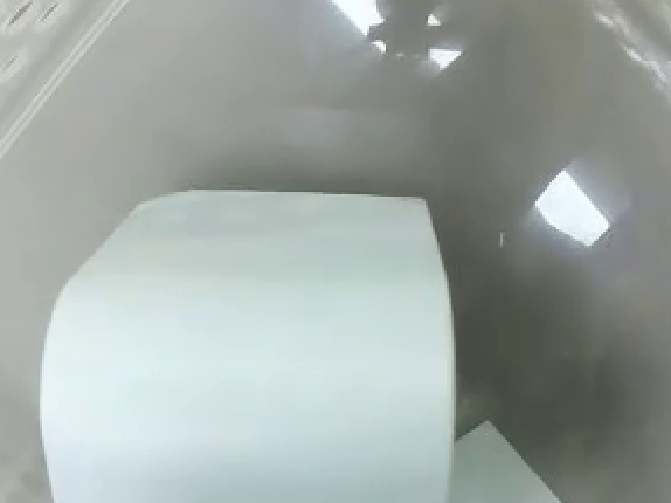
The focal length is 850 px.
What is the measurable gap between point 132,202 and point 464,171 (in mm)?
61

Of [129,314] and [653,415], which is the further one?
[653,415]

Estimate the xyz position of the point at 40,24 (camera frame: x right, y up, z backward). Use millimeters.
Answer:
(-49, 39, -136)

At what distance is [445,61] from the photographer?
5.40 inches

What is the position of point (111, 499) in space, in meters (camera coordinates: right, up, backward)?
(-0.026, -0.028, -0.093)

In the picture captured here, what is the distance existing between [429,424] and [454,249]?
0.197 ft

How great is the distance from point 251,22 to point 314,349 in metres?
0.069

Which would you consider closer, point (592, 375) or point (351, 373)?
point (351, 373)

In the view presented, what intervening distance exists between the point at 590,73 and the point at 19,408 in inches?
5.28

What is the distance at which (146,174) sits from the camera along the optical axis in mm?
153

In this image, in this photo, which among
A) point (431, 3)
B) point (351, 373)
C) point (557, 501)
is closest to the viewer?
point (351, 373)

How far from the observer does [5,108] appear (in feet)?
0.494

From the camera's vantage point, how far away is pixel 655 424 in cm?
15.2

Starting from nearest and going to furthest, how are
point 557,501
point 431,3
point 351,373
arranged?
point 351,373 → point 431,3 → point 557,501

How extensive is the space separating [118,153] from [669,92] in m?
0.097

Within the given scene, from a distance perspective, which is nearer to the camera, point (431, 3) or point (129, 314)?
point (129, 314)

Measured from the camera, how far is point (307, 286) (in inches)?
3.88

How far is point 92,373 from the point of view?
0.092 meters

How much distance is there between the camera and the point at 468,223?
146 mm

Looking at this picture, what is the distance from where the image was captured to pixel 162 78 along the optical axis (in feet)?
0.479

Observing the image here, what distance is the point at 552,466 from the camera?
159 mm

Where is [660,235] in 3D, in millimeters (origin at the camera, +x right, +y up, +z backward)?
(56, 3, -140)

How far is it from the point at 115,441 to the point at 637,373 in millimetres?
99
